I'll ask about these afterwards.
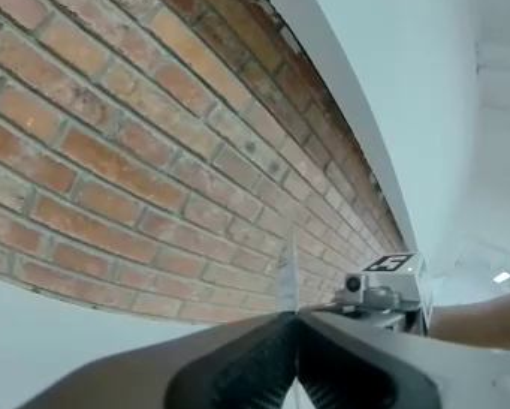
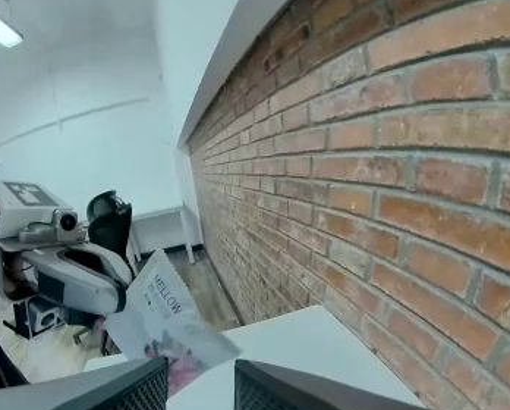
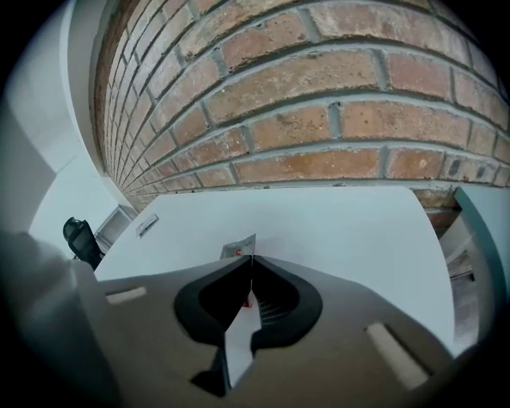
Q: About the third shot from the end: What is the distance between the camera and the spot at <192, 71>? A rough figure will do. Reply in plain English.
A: I'd estimate 37 cm.
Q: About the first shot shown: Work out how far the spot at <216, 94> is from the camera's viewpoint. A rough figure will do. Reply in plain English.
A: Depth: 40 cm.
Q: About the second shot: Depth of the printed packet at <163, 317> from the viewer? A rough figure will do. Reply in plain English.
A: Depth: 13 cm.
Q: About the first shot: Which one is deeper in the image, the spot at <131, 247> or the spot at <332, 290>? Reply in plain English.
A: That's the spot at <332, 290>.
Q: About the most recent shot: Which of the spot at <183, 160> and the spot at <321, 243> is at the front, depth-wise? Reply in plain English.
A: The spot at <321, 243> is nearer.
